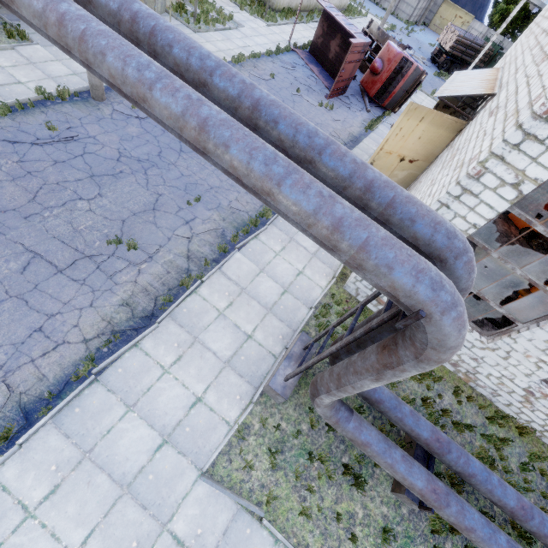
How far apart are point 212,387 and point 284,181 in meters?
5.44

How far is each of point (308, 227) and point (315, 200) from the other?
0.29m

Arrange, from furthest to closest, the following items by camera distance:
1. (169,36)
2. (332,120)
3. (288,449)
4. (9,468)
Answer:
(332,120)
(288,449)
(9,468)
(169,36)

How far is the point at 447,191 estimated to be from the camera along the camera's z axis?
609 cm

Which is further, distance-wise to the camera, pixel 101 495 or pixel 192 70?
pixel 101 495

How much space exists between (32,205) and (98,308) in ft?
12.2

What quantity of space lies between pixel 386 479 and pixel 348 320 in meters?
4.17

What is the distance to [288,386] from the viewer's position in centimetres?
659

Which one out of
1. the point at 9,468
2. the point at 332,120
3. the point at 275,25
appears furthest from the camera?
the point at 275,25

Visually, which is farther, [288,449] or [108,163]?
[108,163]

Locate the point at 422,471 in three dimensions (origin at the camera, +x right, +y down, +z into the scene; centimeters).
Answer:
(318, 423, 587)

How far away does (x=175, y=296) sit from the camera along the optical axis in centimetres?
748

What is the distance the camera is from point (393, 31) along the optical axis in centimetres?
3666

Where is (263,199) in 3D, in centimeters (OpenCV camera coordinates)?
(-12, -87, 316)

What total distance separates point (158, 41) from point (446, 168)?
25.7 ft

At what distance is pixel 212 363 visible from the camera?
6.88 metres

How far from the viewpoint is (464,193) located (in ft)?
19.5

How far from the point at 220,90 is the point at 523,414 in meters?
12.2

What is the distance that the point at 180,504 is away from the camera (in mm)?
5309

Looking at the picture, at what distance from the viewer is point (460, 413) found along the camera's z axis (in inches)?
333

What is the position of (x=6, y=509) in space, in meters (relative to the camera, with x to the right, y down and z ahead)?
(-4.47, 3.94, 4.58)

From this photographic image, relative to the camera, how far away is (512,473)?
771 centimetres

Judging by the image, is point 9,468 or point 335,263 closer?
point 9,468
